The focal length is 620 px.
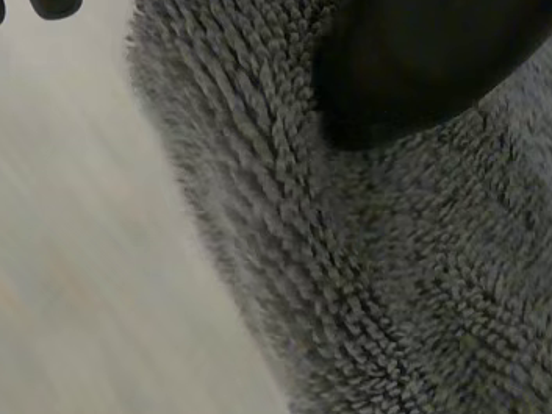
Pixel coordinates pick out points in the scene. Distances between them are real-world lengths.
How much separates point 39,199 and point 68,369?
0.547ft

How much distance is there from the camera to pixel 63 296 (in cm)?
58.3

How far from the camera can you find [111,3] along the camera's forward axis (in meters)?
0.619

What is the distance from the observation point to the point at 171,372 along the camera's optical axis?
0.593 metres

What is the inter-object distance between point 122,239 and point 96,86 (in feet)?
0.517

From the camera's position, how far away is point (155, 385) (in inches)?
23.20

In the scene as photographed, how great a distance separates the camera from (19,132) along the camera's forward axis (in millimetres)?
591

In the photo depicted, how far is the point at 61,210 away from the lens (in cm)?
59.0

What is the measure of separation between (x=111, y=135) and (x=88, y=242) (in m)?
0.110

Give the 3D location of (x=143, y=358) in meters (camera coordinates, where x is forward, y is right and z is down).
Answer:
(0.590, -0.129, 0.147)

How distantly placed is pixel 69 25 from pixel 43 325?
0.302m

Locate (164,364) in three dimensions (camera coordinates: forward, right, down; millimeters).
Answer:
(592, -108, 153)

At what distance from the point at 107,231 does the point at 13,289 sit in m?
0.104

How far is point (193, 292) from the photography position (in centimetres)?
60.4

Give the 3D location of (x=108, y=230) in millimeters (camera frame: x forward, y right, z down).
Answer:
(596, -165, 23)

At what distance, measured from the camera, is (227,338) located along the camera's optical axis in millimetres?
605

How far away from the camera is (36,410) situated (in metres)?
0.569
